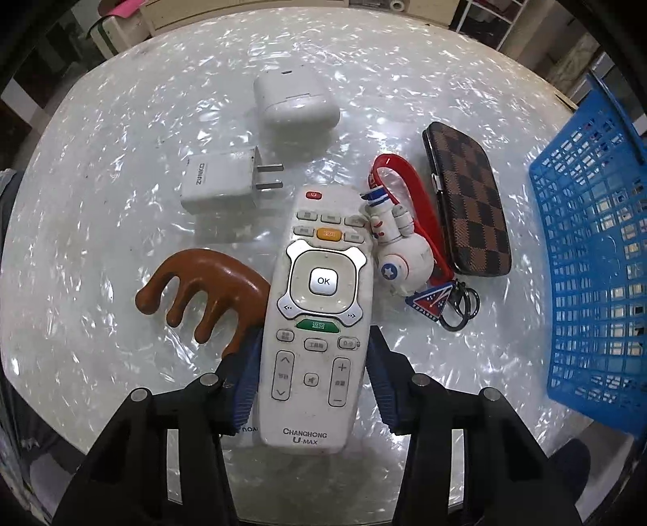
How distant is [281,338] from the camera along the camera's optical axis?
0.305 feet

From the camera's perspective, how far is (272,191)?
5.85 inches

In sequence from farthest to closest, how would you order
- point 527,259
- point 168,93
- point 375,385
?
point 168,93 > point 527,259 > point 375,385

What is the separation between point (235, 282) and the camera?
11.2 cm

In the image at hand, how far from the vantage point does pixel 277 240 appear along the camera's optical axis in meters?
0.143

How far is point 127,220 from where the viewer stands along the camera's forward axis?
0.145 meters

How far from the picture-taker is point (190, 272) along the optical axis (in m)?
0.116

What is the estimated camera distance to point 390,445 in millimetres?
122

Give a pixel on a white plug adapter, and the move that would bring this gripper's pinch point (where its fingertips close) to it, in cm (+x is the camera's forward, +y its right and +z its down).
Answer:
[220,182], offset (-0.9, -5.2, -8.1)

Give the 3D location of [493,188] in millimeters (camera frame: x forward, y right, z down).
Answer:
(129, 116, -53)

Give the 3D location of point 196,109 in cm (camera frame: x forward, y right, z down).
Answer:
(16.2, -10.4, -13.4)

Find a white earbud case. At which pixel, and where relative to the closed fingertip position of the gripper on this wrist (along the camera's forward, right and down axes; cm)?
(295,101), offset (-0.4, -1.3, -13.6)

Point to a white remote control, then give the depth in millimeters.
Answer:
[320, 320], 95 millimeters

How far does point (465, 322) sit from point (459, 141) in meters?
0.120

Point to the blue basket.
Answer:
(595, 259)

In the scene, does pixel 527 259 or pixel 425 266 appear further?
pixel 527 259

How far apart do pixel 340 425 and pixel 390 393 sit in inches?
1.18

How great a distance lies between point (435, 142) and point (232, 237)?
0.137 meters

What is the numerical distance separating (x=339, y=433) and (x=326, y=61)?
0.275 meters

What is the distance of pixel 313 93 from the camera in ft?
0.415

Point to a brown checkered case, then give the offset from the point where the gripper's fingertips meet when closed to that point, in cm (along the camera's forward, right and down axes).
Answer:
(465, 198), offset (-1.1, 8.4, -7.4)

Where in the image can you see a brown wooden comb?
[202, 285]

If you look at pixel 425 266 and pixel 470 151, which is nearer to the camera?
pixel 425 266
